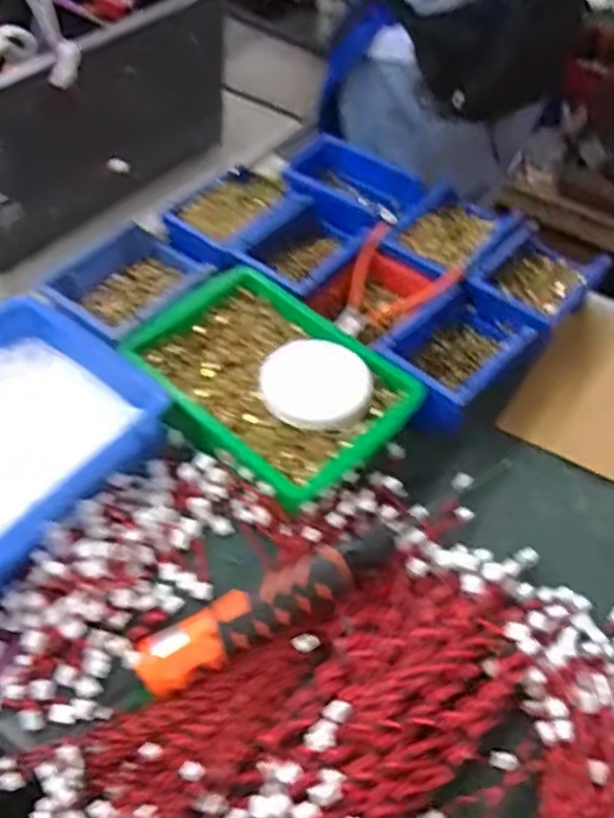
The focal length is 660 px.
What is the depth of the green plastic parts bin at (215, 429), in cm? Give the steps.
Edges: (158, 313), (371, 460)
Physical span parallel to the image plane ≈ 25.1 cm
Apparent span = √((371 - 158)² + (460 - 313)²) = 259 px
Distance = focal length · physical span / apparent span = 660 · 25.1 / 259 = 64.0 cm
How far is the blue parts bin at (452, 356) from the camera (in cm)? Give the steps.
Edges: (414, 423), (527, 318)
Physical span parallel to the image plane ≈ 15.9 cm
Apparent span = √((527 - 414)² + (423 - 318)²) = 154 px
Distance = focal length · physical span / apparent span = 660 · 15.9 / 154 = 68.1 cm
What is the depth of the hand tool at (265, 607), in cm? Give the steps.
Edges: (138, 679), (395, 533)
Physical span parallel to the image plane ≈ 23.8 cm
Apparent span = √((395 - 138)² + (679 - 533)²) = 296 px
Distance = focal length · physical span / apparent span = 660 · 23.8 / 296 = 53.1 cm
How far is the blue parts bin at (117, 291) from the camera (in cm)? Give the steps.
Edges: (41, 294), (215, 271)
Physical span parallel to the image plane ≈ 18.5 cm
Apparent span = √((215 - 41)² + (294 - 271)²) = 176 px
Distance = focal length · physical span / apparent span = 660 · 18.5 / 176 = 69.4 cm
